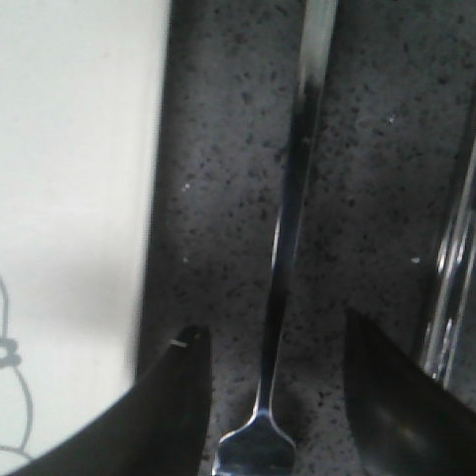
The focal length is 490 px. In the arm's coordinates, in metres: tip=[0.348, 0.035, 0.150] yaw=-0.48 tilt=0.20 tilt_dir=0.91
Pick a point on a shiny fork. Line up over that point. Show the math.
Shiny fork: pixel (289, 228)
Spot straight below the gripper: (278, 312)
Error right in the image ≈ 0.003 m
Error up in the image ≈ 0.026 m
Image right, in the arm's axes = (cos(yaw), sin(yaw)) = (cos(-0.48), sin(-0.48)) = (0.887, -0.462)
Image up, in the arm's axes = (-sin(yaw), cos(yaw)) = (0.462, 0.887)
Move = error right × image right + error up × image up = 0.003 × (0.887, -0.462) + 0.026 × (0.462, 0.887) = (0.015, 0.022) m
New position = tip + move = (0.348, 0.035) + (0.015, 0.022) = (0.363, 0.057) m
Distance to move = √(0.015² + 0.022²) = 0.027 m
Lined up before moving (within 0.02 m)? 0.027 ≥ 0.02, so no
